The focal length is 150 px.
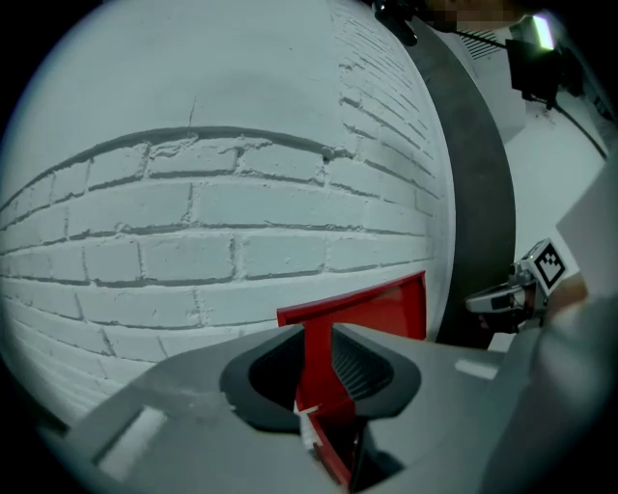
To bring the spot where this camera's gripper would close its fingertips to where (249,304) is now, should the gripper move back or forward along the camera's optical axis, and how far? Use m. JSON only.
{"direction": "forward", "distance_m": 0.068}

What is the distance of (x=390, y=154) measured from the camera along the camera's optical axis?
0.863 ft

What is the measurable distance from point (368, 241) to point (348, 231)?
0.05 m

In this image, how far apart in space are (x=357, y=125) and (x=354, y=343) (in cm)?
32.9

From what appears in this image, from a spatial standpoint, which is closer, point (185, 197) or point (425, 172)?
point (185, 197)

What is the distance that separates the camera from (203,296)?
0.15 m

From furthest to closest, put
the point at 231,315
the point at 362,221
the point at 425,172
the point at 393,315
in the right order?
1. the point at 425,172
2. the point at 393,315
3. the point at 362,221
4. the point at 231,315

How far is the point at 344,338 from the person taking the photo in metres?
0.08

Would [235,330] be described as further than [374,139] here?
No

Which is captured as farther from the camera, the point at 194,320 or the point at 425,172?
the point at 425,172

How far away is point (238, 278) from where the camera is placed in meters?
0.17

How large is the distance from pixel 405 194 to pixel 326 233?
0.23 meters

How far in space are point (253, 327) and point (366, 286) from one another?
20.5cm

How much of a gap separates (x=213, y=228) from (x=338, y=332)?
168mm

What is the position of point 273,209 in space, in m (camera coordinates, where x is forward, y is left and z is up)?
(0.180, 0.047, 0.048)

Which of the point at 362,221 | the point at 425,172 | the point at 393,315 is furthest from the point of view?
the point at 425,172

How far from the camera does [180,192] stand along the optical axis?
0.13 m

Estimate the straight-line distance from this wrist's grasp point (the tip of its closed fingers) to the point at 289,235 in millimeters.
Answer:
113

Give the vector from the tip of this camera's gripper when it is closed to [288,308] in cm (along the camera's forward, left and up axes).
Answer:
(8.7, 4.0, -3.4)

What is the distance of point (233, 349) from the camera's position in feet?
0.21

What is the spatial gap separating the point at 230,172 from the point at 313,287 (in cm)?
19.2

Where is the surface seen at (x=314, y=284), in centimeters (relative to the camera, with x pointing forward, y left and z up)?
(21.4, -0.6, -5.5)

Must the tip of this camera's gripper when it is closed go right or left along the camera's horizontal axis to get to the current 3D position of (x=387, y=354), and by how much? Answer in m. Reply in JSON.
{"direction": "right", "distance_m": 0.026}

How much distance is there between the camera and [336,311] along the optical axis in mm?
227

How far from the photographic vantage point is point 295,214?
0.19m

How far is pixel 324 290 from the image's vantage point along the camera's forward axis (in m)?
0.22

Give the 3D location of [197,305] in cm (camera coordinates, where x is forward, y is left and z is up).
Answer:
(15.0, 14.3, -7.4)
